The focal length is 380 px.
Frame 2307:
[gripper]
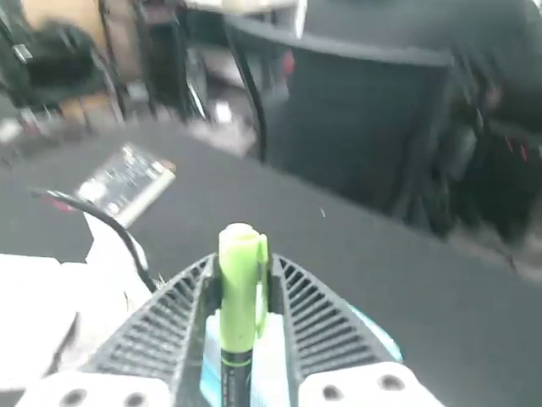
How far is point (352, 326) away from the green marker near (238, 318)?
5.1 cm
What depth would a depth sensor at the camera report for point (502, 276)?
43.7 cm
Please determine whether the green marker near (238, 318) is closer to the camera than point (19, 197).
yes
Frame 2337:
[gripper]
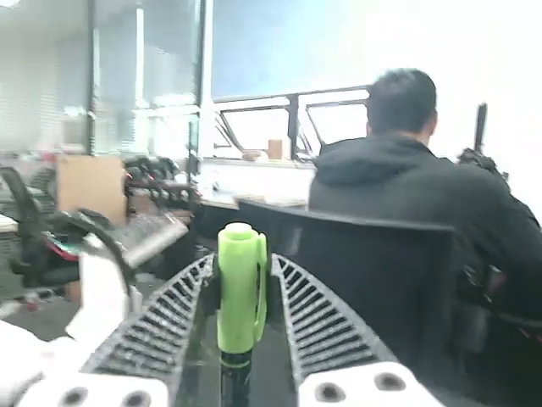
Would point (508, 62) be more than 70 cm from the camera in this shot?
yes
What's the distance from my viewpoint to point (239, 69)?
273.6 cm
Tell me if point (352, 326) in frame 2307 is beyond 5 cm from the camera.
yes
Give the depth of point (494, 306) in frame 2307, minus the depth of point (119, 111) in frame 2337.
-239.4 cm
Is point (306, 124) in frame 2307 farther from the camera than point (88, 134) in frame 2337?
no
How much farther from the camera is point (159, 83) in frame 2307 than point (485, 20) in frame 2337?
30.4 cm
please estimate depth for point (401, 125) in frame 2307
67.4 cm
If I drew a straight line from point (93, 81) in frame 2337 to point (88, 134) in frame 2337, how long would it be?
36.4 cm
